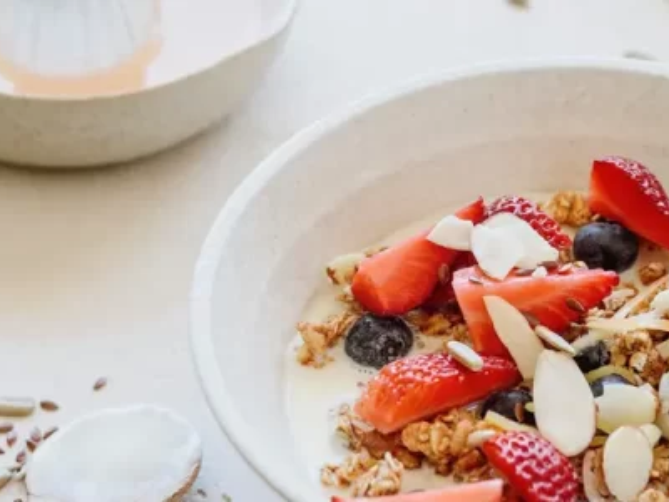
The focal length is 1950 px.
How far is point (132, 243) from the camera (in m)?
0.46
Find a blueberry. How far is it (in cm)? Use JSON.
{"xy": [378, 340], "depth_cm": 40.1}
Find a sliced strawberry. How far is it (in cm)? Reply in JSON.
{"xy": [428, 389], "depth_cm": 38.1}
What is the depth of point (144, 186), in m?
0.47
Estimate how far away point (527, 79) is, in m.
0.44
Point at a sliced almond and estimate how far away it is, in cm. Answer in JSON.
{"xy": [562, 404], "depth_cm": 37.9}
